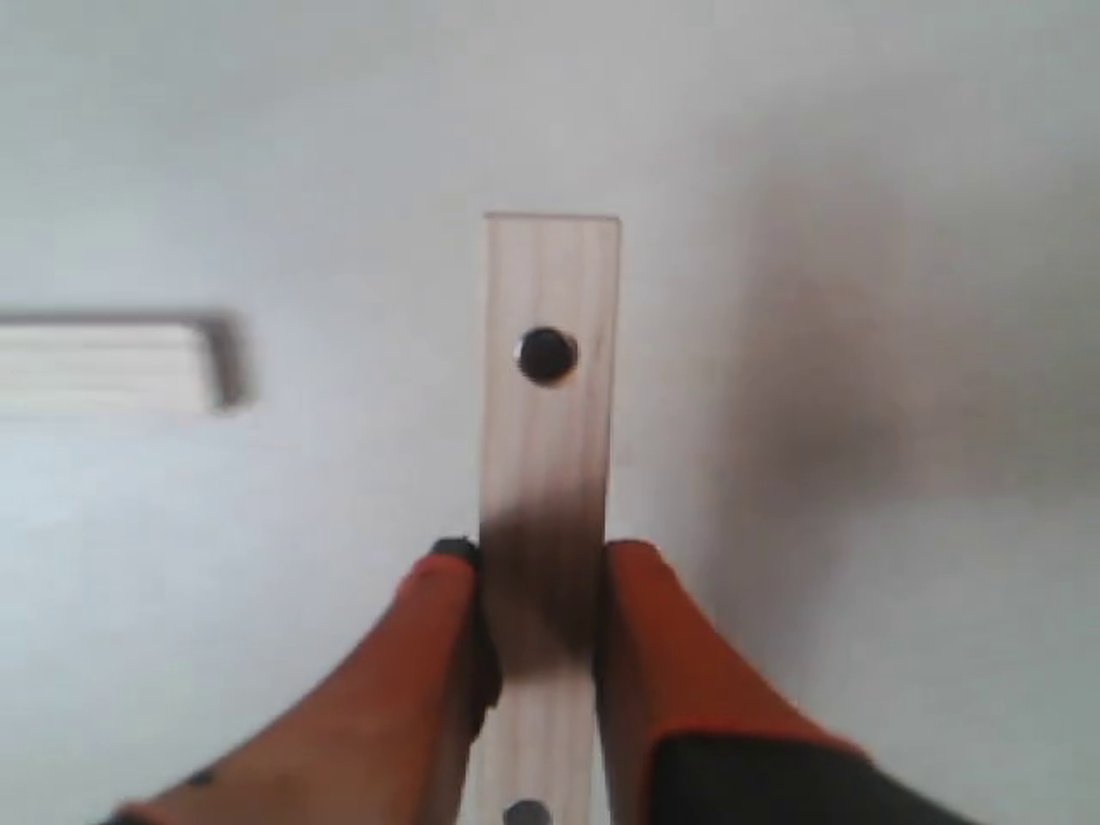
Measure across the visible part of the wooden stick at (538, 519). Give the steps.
Actual size ~ 1.5 cm
Edges: (481, 518), (603, 521)
Size in pixels = sqrt((603 - 481)**2 + (521 - 518)**2) = 122 px
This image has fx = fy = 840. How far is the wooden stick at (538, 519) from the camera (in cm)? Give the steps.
Distance = focal length * actual size / size in pixels = 840 * 1.5 / 122 = 10.3 cm
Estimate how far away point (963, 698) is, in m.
0.17
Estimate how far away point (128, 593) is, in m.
0.18
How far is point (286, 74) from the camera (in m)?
0.15
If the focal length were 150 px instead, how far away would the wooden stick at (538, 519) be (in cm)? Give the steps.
Distance = focal length * actual size / size in pixels = 150 * 1.5 / 122 = 1.8 cm
